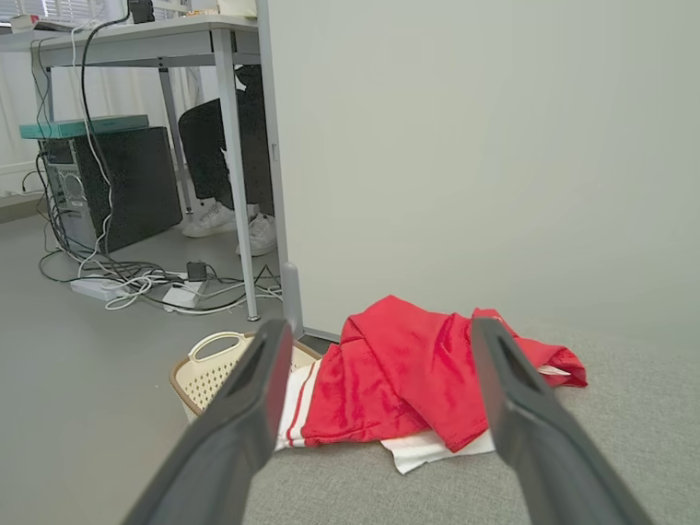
dark computer tower position in the image	x=144, y=183
viewer distance to the spot at x=156, y=44	130.7 cm.
direct distance the spot at x=449, y=165–the desk located at x=153, y=35	93.8 cm.
